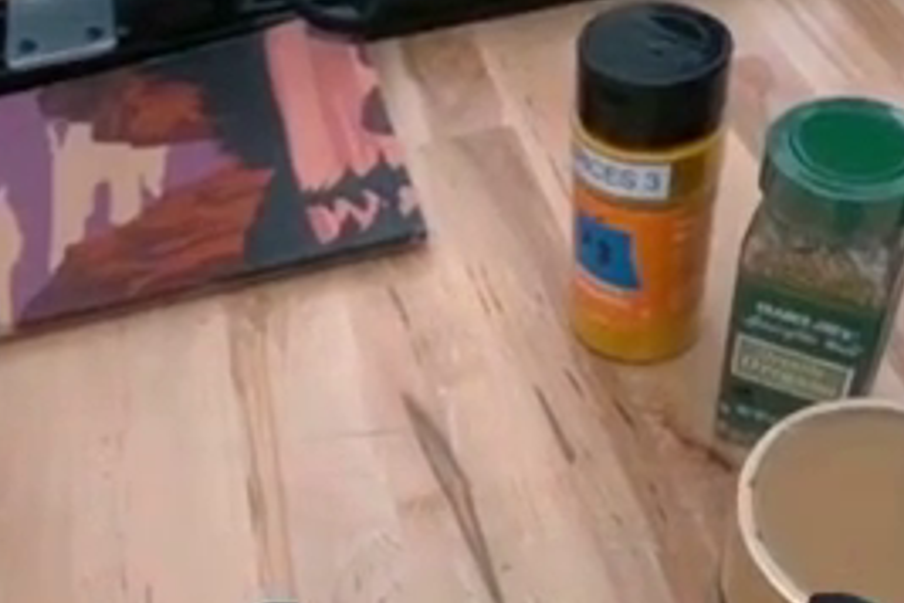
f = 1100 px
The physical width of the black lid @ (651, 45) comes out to 4.0 cm.
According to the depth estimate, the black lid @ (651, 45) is 31.1 cm from the camera.
